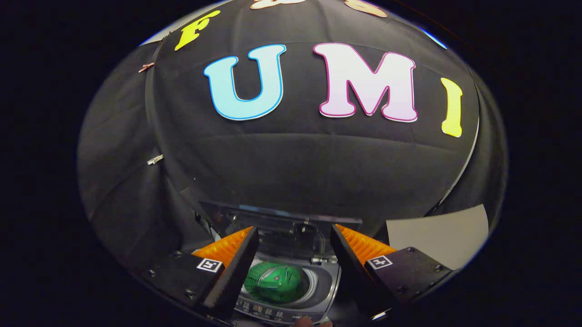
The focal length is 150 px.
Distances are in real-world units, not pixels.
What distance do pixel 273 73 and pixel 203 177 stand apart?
0.657m

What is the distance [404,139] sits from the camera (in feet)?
1.395

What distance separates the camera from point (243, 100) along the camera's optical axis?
1.406 ft

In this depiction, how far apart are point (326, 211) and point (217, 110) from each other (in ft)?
2.283

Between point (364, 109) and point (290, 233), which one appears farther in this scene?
point (364, 109)

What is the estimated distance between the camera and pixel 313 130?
1.549ft

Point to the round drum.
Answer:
(314, 283)

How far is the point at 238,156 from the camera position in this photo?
573 mm

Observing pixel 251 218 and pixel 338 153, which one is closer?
pixel 251 218

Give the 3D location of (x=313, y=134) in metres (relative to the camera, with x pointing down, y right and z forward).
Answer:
(-0.135, 0.060, 0.480)

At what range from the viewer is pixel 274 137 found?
505 millimetres

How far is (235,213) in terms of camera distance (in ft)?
0.903

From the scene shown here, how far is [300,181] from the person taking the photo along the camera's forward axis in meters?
0.601

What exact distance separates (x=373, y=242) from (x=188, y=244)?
1.458 m

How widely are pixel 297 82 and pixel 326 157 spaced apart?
0.309 m

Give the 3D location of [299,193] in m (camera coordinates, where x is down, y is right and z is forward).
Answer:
(0.121, 0.019, 0.642)

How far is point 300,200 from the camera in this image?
0.665 metres
